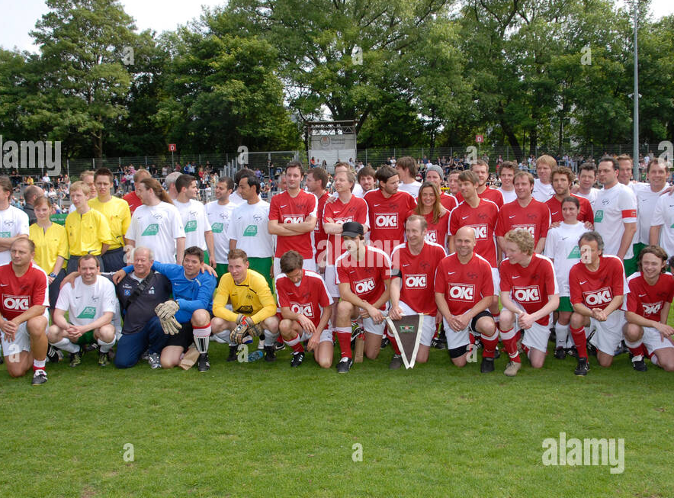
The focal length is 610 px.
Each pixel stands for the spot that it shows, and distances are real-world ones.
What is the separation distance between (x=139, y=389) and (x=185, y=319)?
1.19 metres

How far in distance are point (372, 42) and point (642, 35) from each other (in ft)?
61.1

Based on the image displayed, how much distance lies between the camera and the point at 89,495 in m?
4.12

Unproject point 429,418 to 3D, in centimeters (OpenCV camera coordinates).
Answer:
(83, 151, 534)

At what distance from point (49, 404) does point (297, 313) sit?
2.78m

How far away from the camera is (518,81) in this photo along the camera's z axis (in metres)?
44.3

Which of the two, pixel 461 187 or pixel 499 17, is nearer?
pixel 461 187

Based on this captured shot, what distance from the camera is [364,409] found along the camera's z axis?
18.3 ft

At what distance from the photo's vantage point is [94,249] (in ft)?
26.5

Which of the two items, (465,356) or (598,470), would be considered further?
(465,356)

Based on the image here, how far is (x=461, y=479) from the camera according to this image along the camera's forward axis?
414 centimetres

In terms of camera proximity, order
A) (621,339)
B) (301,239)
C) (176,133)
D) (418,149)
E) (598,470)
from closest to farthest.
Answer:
(598,470) < (621,339) < (301,239) < (418,149) < (176,133)

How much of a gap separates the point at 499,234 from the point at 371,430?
379 cm

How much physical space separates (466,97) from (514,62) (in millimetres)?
5354

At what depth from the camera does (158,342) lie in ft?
24.5

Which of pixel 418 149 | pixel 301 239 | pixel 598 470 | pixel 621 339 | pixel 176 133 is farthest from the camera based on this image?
pixel 176 133

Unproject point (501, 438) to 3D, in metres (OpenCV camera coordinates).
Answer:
(1.33, 1.53, 4.84)

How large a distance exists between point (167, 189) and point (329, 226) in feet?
13.7

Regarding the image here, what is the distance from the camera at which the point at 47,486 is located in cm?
427

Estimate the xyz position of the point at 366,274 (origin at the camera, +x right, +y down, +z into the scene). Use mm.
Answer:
(359, 320, 7437)

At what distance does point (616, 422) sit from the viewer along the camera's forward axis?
509 cm

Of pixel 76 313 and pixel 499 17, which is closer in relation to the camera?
pixel 76 313

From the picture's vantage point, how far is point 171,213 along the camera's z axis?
8.16m
